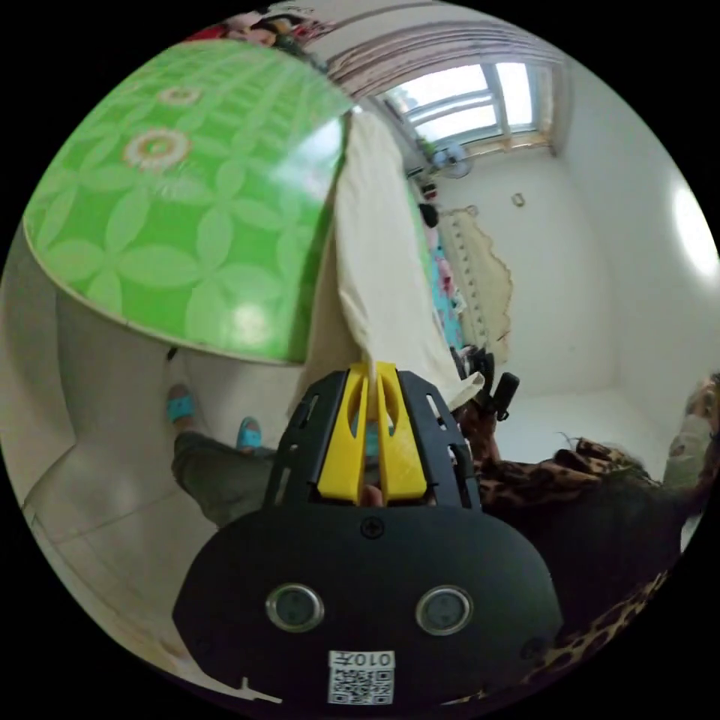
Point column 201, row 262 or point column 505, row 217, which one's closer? Point column 201, row 262
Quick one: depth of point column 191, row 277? 12.4 cm
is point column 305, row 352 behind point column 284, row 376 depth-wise No
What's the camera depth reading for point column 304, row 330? 21.9 cm
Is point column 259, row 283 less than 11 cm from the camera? No
